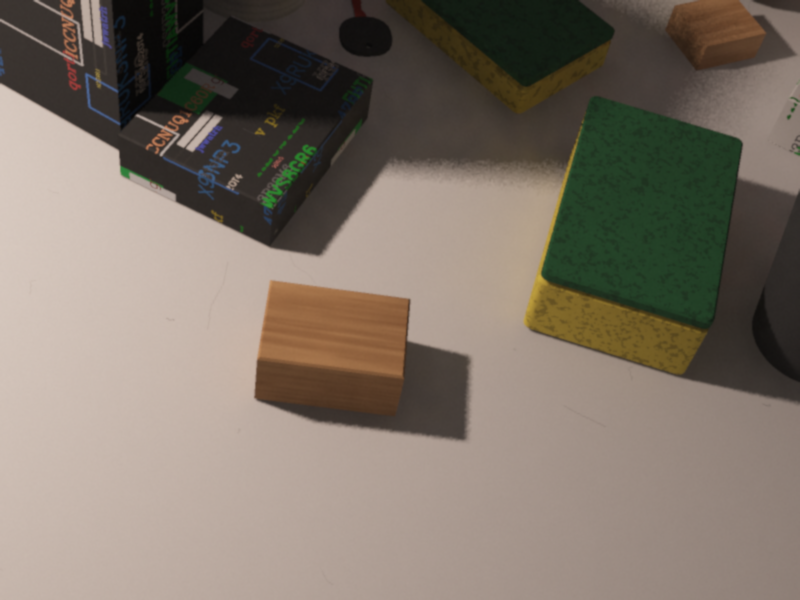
please estimate depth for the sponge at pixel (638, 236)
(A) 15.8 centimeters
(B) 28.6 centimeters
(C) 93.3 centimeters
(D) 51.6 centimeters

D

Which one is more in the foreground, the box at pixel (245, 129) or the key at pixel (364, 34)?
(A) the box
(B) the key

A

From the camera, how far is point (684, 92)?
(A) 40.0 centimeters
(B) 63.3 centimeters

B

From where this photo was taken, how far away is point (707, 323)?
(A) 23.6 centimeters
(B) 11.3 centimeters
(C) 49.5 centimeters

C

